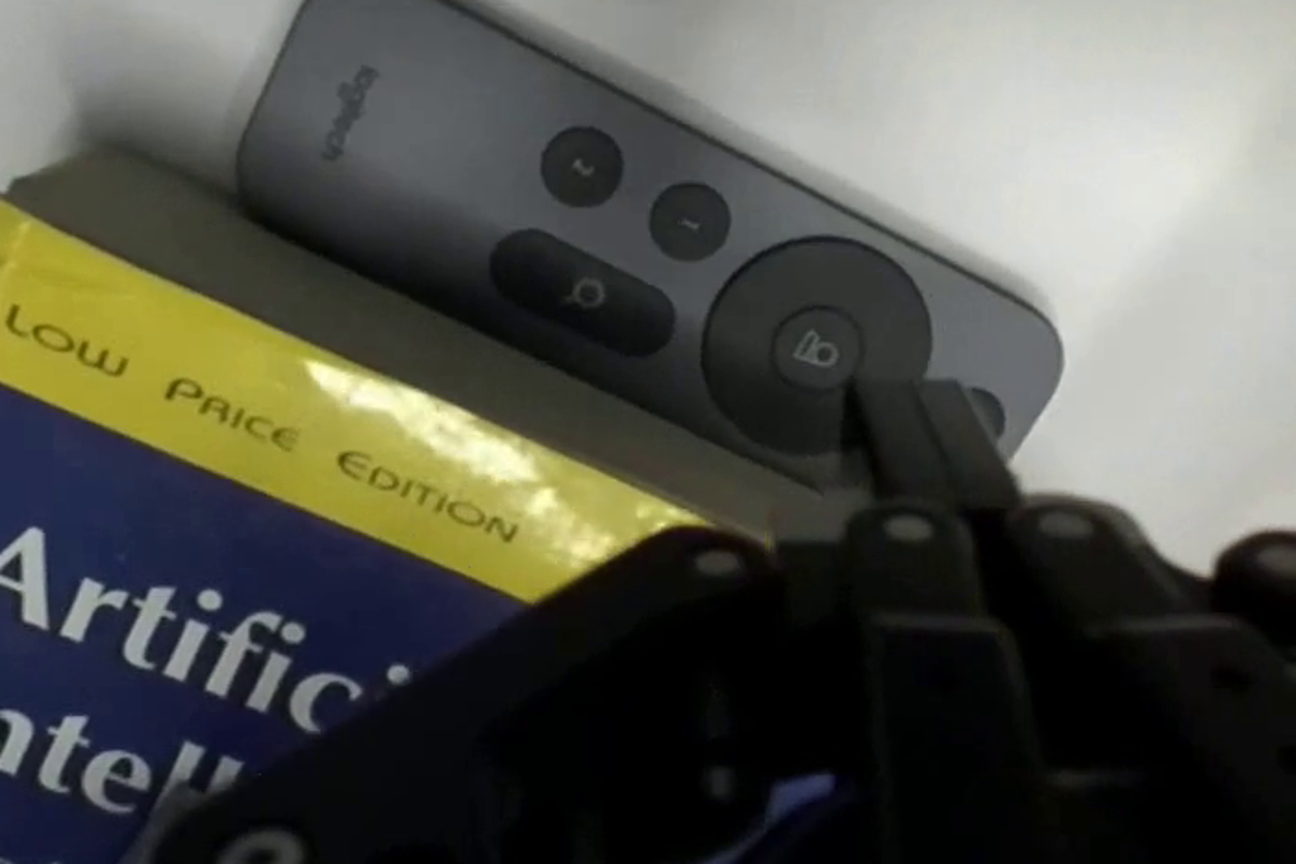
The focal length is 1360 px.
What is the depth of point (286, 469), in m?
0.19
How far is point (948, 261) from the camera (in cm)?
23.4
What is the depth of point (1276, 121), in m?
0.23
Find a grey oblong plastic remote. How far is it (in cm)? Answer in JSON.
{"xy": [637, 226], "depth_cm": 22.2}
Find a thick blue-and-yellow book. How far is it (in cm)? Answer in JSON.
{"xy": [174, 528], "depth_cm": 19.4}
